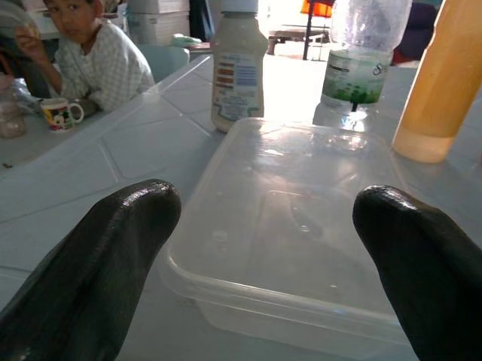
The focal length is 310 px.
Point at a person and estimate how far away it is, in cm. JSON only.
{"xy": [97, 60], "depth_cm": 107.7}
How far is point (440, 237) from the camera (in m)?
0.07
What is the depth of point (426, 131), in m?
0.30
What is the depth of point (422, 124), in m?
0.30
